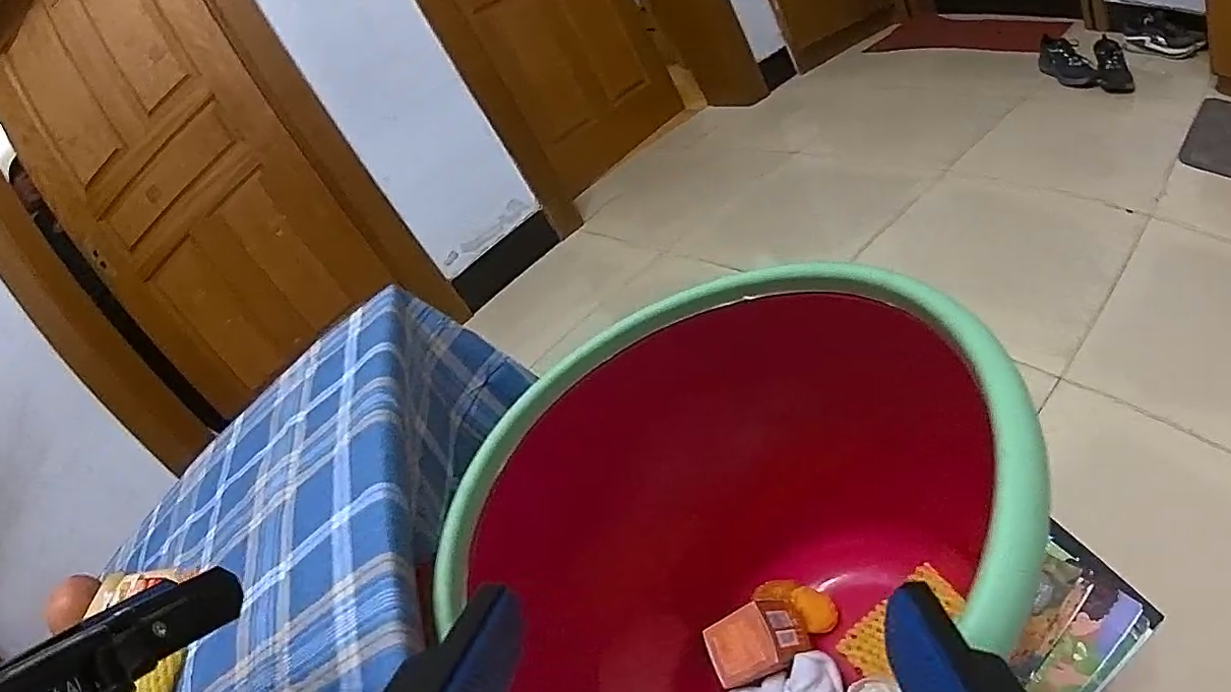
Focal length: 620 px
Q: Do you know how wide the small orange box seen at (757, 639) is? (Unit: cm) Format: JSON
A: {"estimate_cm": 6.4}
Q: The small orange box seen at (757, 639) — depth? (Unit: cm) Format: JSON
A: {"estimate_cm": 38.2}
